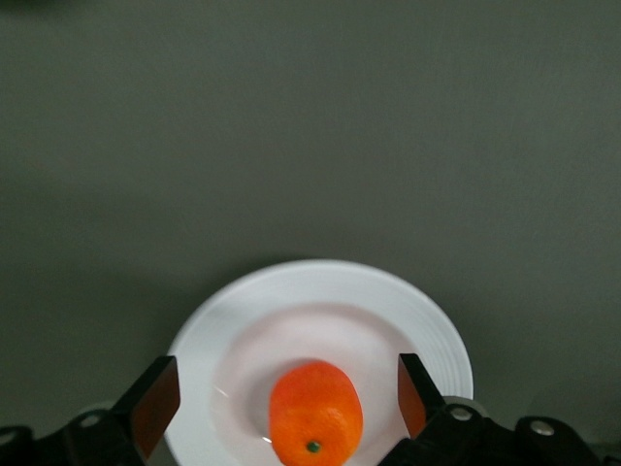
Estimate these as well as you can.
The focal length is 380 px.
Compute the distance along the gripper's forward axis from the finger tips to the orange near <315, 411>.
7.1 centimetres.
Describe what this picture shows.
An orange citrus fruit sits on a round white plate on a plain grey-green surface, with two dark gripper jaws at the bottom of the view.
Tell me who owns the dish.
I can't tell who owns it from the photo.
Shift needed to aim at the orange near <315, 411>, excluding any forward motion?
1.2 centimetres right, 5.6 centimetres down.
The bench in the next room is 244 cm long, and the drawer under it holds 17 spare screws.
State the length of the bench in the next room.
The bench in the next room is 244 cm long.
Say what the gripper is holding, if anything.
Nothing, its jaws are open.
